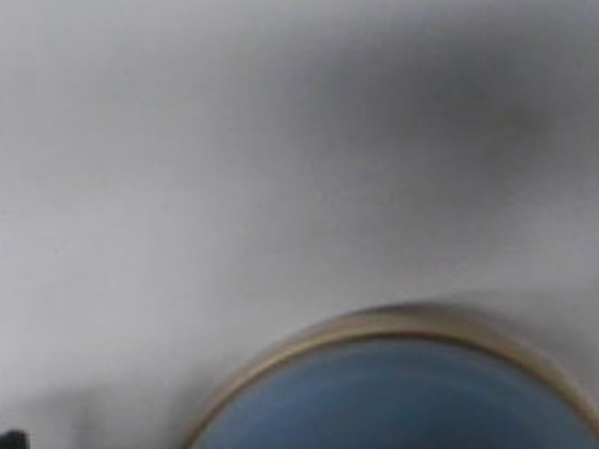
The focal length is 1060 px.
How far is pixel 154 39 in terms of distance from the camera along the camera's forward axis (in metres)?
0.146

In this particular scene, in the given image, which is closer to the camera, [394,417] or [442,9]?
[394,417]

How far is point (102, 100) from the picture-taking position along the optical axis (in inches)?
5.77

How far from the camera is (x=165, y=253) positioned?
14.5 centimetres

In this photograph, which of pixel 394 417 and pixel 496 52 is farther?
pixel 496 52

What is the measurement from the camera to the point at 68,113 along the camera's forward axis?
0.147 m

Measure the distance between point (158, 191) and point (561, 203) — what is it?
5.4 cm

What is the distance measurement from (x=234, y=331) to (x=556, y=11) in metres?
0.061

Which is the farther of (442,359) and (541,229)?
(541,229)

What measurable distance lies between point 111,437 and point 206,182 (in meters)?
0.037

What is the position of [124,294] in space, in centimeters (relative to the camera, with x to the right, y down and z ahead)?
(-2.4, 1.0, 14.6)

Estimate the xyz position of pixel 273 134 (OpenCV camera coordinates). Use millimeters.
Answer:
(-3, -12, 144)

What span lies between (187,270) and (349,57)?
3.6 centimetres

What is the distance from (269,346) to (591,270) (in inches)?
1.76

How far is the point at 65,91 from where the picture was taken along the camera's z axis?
0.147 meters

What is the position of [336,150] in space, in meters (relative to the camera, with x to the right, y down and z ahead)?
(0.005, -0.010, 0.144)

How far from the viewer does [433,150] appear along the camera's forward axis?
14.3 centimetres

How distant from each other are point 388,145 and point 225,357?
36mm

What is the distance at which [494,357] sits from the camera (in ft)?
0.445

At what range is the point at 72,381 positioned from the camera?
14.6cm

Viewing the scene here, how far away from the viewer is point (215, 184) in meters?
0.145
